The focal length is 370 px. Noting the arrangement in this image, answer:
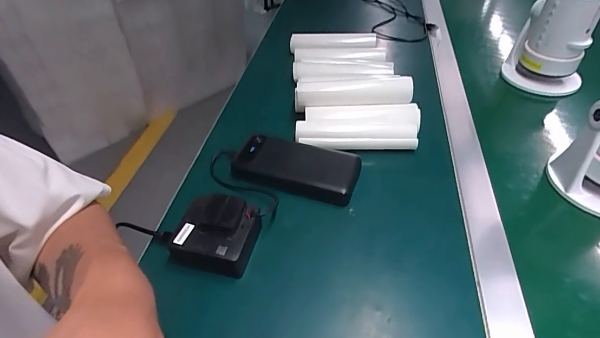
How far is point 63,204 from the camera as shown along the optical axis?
259mm

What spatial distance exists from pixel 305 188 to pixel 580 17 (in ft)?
1.312

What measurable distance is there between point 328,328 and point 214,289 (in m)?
0.119

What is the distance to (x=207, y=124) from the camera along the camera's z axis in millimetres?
1740

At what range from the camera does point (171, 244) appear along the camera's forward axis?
367 millimetres

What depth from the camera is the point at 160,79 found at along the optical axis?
1555 mm

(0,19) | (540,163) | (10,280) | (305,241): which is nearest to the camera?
(10,280)

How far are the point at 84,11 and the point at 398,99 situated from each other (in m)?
1.110

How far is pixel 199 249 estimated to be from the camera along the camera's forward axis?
362 millimetres

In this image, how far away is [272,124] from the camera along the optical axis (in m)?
0.767

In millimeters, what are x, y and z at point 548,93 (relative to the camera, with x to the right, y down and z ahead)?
(376, -113, 559)

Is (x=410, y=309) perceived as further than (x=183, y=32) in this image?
No

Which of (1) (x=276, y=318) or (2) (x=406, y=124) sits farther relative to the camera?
(2) (x=406, y=124)

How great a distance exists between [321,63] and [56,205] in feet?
1.492

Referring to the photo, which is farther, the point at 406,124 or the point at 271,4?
the point at 271,4

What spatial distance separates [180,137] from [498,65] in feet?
4.846

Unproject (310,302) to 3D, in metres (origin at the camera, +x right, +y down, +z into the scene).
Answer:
(0.010, 0.130, 0.361)

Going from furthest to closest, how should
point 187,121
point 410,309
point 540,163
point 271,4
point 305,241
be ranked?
point 271,4 > point 187,121 > point 540,163 > point 305,241 > point 410,309

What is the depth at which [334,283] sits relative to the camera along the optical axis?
372 mm

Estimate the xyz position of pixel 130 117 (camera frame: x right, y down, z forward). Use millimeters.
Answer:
(-752, -227, 1641)

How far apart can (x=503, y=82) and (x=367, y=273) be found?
1.388 ft

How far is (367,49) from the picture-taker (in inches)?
25.31

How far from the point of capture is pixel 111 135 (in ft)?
5.487
